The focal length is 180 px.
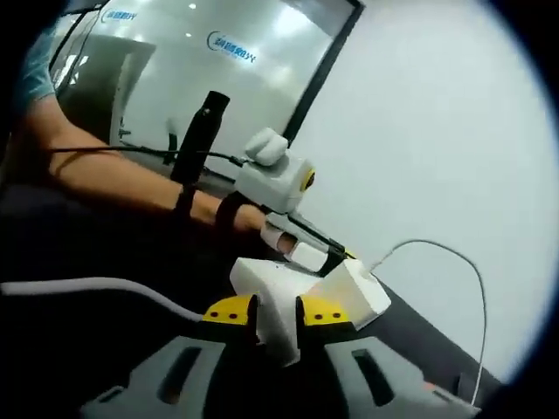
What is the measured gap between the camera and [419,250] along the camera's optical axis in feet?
1.027

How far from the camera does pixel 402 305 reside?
27.5 centimetres

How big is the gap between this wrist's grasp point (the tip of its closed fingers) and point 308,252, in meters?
0.036

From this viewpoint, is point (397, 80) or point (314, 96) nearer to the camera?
point (397, 80)

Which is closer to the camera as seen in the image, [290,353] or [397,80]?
[290,353]

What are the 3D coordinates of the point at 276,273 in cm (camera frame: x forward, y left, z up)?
(14.8, 0.2, -5.5)

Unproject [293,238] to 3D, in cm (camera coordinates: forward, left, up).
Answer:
(16.1, -1.4, -2.8)

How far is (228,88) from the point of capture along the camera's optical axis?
2.131 ft

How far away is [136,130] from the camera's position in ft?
1.843

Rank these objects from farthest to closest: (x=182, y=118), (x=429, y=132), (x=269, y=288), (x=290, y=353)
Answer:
(x=182, y=118) → (x=429, y=132) → (x=269, y=288) → (x=290, y=353)

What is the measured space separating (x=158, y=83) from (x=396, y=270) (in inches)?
40.24

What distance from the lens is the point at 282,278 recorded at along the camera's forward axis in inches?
5.62

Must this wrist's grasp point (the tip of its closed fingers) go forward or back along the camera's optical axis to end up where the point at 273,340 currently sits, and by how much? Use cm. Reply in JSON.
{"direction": "back", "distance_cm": 2.7}

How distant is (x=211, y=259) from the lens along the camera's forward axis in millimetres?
181

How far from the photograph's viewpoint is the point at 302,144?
780 mm

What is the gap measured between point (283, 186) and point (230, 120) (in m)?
0.701

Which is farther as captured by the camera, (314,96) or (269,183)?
(314,96)

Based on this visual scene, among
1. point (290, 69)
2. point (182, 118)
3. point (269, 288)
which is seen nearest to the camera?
point (269, 288)

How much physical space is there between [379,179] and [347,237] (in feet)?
0.618

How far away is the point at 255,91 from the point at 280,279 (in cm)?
81.5

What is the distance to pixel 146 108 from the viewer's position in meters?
0.537

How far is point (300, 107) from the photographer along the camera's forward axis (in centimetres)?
81.4

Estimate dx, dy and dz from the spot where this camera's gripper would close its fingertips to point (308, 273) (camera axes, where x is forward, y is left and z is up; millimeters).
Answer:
(49, -19, -11)

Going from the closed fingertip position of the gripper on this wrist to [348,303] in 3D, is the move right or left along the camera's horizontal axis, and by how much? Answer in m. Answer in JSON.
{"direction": "right", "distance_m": 0.031}

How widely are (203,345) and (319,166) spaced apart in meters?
0.670

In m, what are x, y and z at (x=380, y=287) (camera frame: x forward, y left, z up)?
(0.110, -0.074, -0.058)

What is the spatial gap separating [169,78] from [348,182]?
0.807 metres
